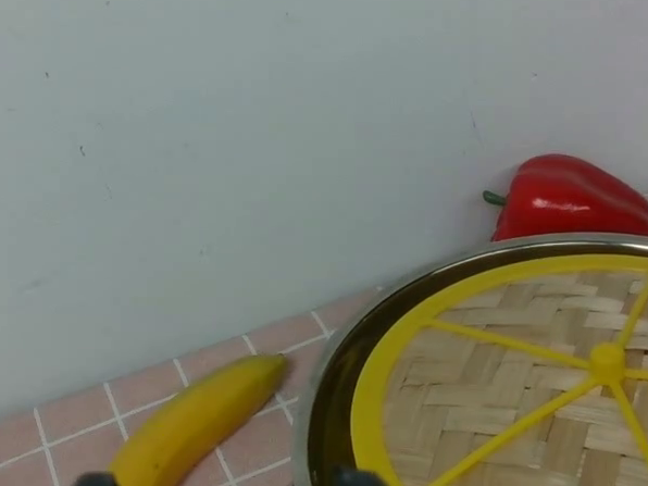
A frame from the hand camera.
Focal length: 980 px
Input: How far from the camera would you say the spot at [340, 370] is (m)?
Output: 0.505 m
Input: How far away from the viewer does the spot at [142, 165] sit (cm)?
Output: 53.1 cm
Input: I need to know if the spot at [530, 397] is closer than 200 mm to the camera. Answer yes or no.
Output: no
